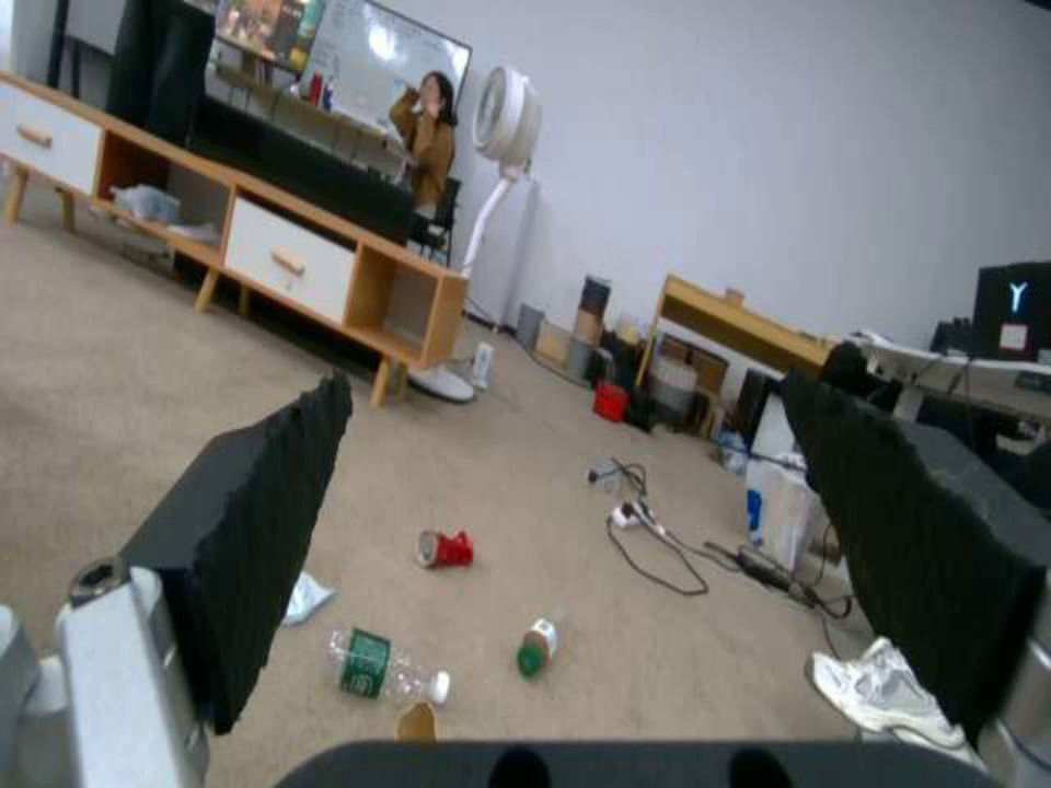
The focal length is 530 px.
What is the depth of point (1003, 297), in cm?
162.9
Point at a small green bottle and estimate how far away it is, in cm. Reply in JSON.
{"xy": [536, 649], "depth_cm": 90.2}
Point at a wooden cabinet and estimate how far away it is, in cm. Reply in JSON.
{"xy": [328, 273], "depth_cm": 174.3}
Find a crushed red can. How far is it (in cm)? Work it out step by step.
Location: (445, 546)
Edge pixels: (420, 549), (473, 549)
Apparent size = 473 - 420 = 53 px
Real size ≈ 11.0 cm
Depth = focal length × real size / apparent size = 530 × 11.0 / 53 = 110.0 cm
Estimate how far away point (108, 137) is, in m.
1.80
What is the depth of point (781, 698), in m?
1.18
